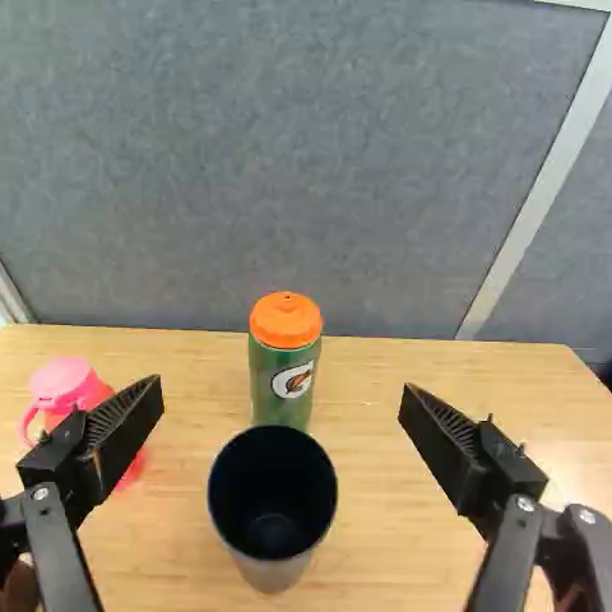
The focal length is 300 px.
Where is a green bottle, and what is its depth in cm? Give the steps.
Location: (270, 370)
Endpoints: (249, 361), (318, 361)
Span in pixels = 318 - 249 = 69 px
Physical span ≈ 6.9 cm
Distance from the camera = focal length × physical span / span in pixels = 300 × 6.9 / 69 = 30.0 cm
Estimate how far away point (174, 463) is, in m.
0.377
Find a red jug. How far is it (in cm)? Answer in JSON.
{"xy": [61, 386], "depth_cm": 25.5}
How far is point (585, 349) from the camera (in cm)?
61.3
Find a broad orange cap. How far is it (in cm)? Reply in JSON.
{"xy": [286, 320], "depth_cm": 27.6}
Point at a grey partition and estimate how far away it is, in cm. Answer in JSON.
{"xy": [245, 167], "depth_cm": 41.0}
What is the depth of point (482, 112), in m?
0.366
